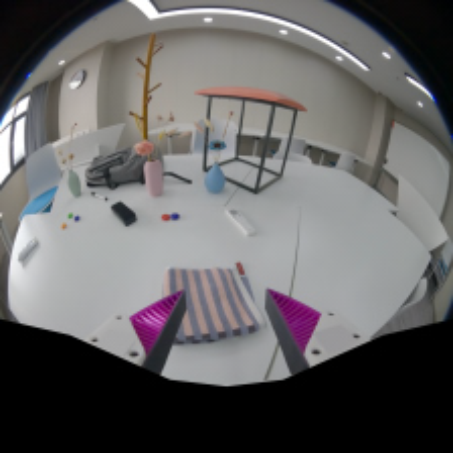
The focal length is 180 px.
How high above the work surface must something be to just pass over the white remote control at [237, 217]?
1.6 cm
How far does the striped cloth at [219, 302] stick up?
3.1 cm
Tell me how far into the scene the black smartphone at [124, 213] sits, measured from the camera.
54.4 cm
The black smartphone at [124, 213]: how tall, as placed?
3.3 cm
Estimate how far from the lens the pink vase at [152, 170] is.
62.9 cm
